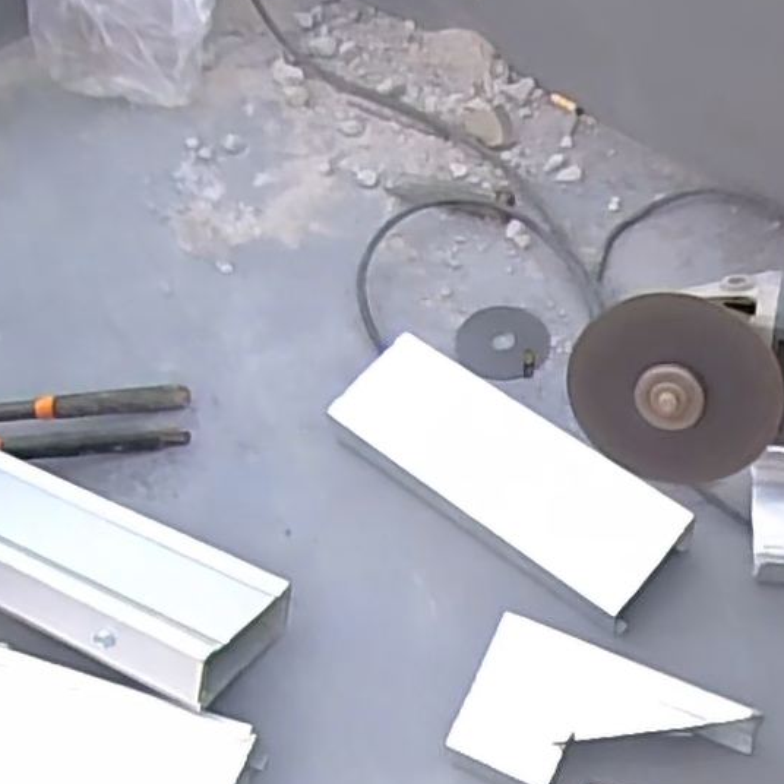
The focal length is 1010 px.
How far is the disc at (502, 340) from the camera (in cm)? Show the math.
Edges: (454, 344), (550, 344)
Actual span ≈ 6.6 cm
Span in pixels = 550 − 454 = 96 px
Distance = focal length × actual span / span in pixels = 1010 × 6.6 / 96 = 69.4 cm
